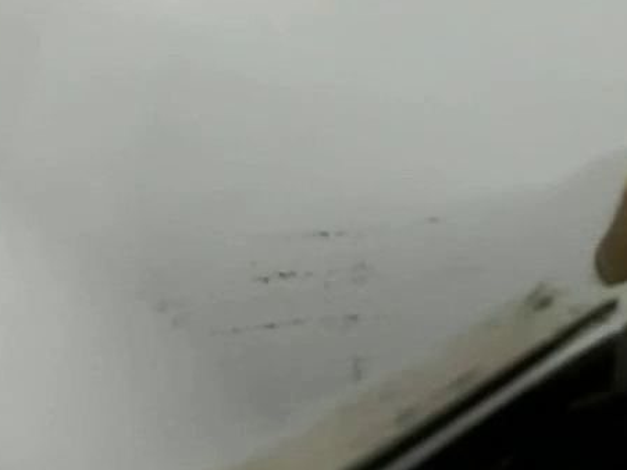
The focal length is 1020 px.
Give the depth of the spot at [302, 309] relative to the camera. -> 202 millimetres
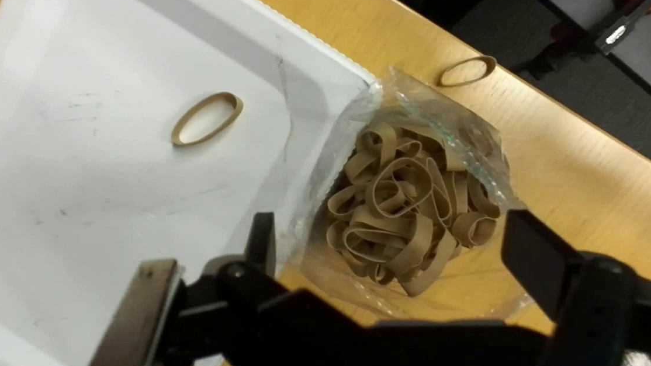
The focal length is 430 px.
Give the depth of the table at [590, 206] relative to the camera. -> 452 millimetres
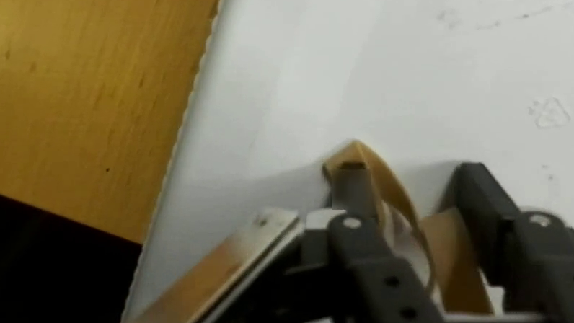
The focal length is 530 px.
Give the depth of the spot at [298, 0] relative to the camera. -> 147 millimetres
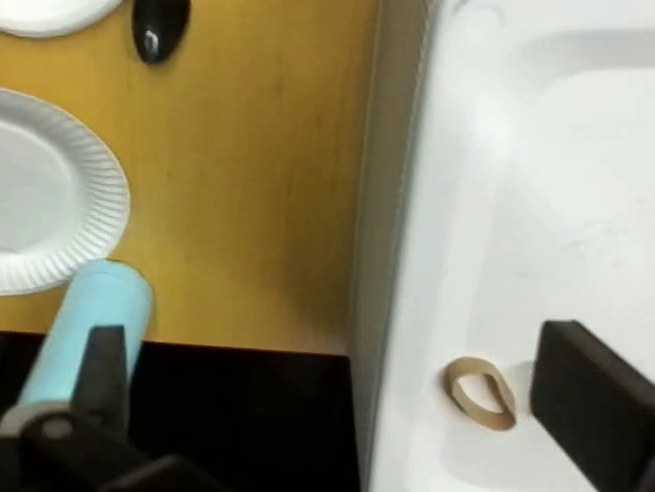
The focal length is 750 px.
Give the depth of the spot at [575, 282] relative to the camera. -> 386 millimetres
